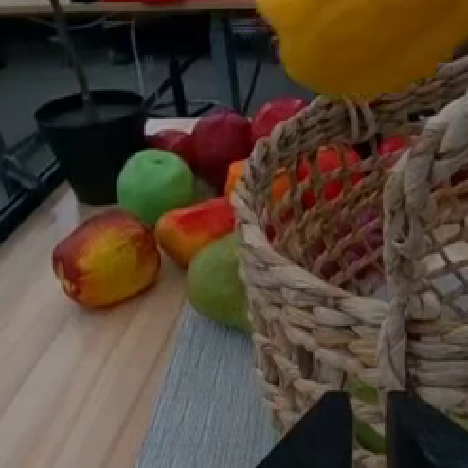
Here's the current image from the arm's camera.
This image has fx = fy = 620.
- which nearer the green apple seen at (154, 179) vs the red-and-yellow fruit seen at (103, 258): the red-and-yellow fruit
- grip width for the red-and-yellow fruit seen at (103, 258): 3 in
